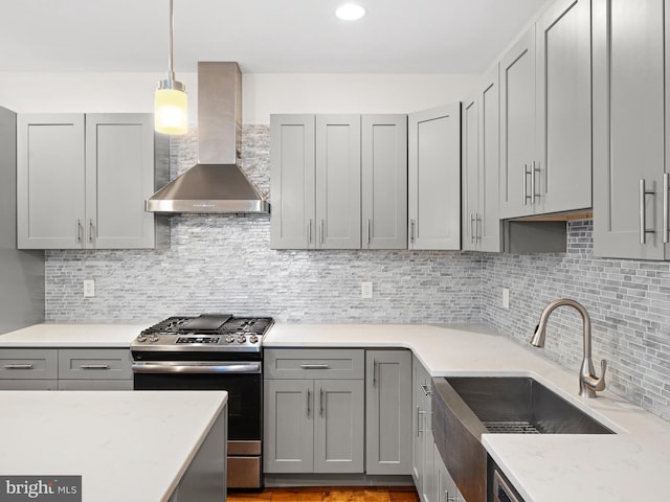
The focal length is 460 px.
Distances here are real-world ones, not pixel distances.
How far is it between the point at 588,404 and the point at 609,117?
3.30 ft

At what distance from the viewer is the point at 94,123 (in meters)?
2.99

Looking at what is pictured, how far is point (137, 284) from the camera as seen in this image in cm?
331

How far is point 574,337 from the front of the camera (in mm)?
2096

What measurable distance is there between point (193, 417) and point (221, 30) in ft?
6.94

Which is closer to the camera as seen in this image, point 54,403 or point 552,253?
point 54,403

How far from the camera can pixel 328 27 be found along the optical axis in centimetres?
253

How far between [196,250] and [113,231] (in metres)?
0.55

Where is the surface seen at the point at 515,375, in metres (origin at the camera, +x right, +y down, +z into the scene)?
(0.81, 0.56, 2.07)

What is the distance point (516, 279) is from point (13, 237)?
320 centimetres

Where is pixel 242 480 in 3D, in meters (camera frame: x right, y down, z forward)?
(-0.55, 1.36, 2.71)

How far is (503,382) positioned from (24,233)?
3024 mm

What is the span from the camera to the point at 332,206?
9.85ft

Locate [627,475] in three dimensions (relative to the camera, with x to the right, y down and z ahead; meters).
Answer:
(0.72, 0.55, 1.12)

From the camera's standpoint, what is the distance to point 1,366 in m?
2.70

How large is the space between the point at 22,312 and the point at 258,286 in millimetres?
1563

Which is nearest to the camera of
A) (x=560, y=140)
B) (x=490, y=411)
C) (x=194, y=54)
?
(x=560, y=140)

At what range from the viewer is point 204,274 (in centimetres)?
330

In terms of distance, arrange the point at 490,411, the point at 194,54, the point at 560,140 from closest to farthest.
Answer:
the point at 560,140, the point at 490,411, the point at 194,54

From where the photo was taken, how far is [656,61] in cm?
104

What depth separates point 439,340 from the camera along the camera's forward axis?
9.02ft

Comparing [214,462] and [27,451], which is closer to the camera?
[27,451]

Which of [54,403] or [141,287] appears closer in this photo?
[54,403]
